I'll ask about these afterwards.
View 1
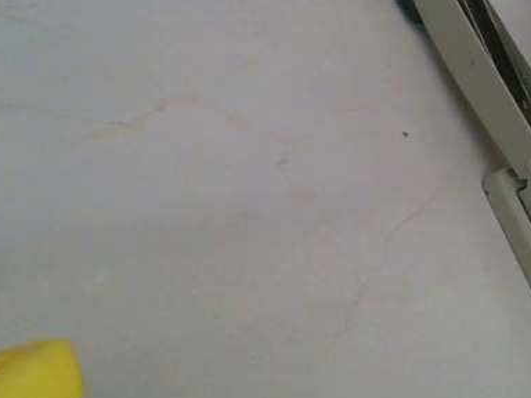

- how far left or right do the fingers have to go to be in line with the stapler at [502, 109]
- 60 mm to the right
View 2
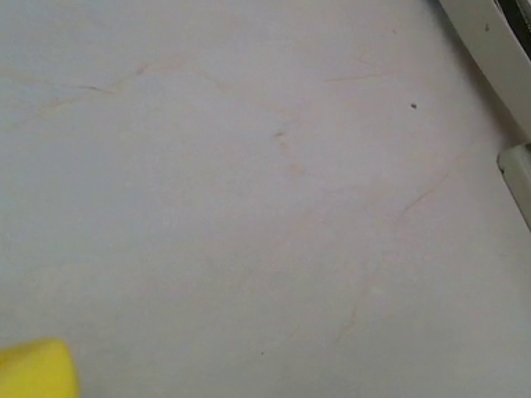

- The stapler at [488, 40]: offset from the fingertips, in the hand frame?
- 52 mm to the right, then 28 mm up, then 125 mm forward
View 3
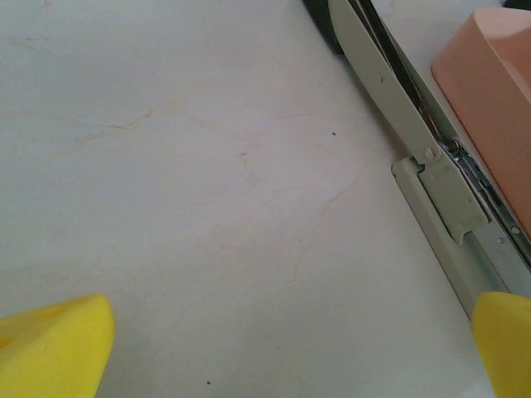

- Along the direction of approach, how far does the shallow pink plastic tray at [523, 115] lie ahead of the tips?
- 128 mm
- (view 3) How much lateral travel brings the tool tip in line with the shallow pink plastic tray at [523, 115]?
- 132 mm to the right
